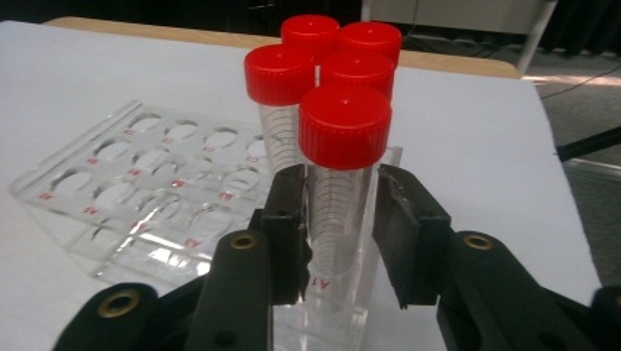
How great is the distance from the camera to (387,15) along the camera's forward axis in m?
1.563

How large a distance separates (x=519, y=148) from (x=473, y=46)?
1.909 metres

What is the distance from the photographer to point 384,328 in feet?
0.525

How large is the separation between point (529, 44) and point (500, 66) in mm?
1256

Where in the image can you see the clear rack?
(148, 182)

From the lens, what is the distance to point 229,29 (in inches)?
60.11

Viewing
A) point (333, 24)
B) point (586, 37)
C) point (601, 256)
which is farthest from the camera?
point (586, 37)

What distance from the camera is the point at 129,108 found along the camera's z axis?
0.182 metres

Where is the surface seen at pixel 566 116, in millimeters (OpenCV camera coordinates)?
(1080, -251, 1325)

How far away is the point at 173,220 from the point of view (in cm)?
12.5

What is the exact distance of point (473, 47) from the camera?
1813mm

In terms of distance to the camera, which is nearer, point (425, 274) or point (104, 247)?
point (425, 274)

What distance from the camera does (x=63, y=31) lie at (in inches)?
19.43

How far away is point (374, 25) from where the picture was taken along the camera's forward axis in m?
0.108

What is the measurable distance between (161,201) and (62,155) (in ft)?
0.204

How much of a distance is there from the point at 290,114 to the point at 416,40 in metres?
2.113

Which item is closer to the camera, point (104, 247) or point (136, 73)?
point (104, 247)

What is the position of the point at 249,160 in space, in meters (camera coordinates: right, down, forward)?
(-0.028, -0.007, 0.149)
